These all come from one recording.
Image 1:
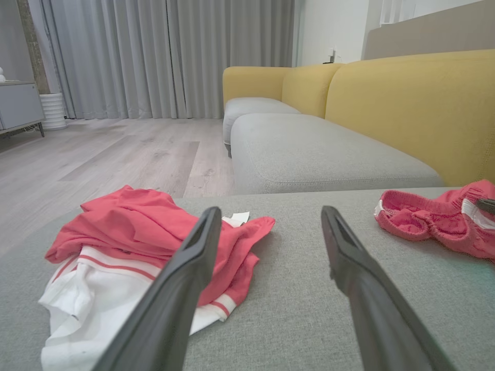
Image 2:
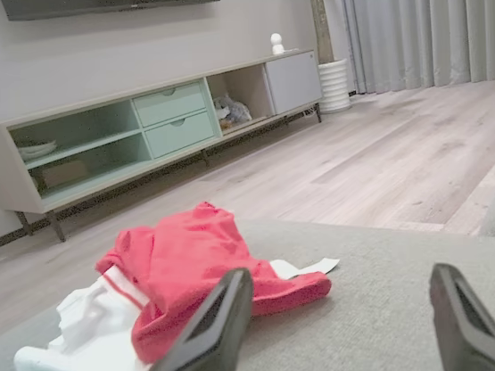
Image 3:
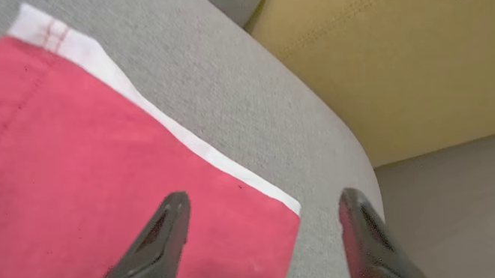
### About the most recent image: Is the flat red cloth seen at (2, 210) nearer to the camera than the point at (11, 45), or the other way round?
the flat red cloth seen at (2, 210)

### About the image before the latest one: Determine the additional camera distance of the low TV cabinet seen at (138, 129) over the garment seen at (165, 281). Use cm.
197.0cm

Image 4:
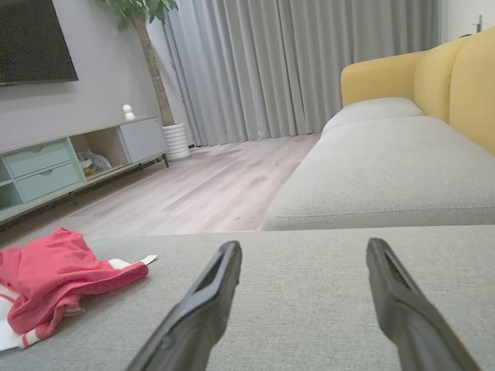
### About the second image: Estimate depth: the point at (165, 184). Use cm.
257.5cm

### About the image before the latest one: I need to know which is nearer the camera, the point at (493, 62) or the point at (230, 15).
the point at (493, 62)

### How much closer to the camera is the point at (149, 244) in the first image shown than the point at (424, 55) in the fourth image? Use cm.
195.9cm

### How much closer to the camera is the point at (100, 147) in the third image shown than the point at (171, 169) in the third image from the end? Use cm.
264.5cm

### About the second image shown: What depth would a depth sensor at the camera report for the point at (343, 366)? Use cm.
24.4cm

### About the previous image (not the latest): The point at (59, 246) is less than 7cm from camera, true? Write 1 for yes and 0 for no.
0

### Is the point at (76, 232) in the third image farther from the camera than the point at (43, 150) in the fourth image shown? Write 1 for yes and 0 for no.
0

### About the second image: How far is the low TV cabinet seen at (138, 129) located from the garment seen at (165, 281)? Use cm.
204.4cm

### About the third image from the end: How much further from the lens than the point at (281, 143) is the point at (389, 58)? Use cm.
97.1cm

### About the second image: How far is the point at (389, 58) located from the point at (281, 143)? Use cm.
163.9cm

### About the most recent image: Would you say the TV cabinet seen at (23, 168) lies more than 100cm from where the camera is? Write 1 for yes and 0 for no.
1

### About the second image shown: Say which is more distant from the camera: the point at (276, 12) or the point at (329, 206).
the point at (276, 12)

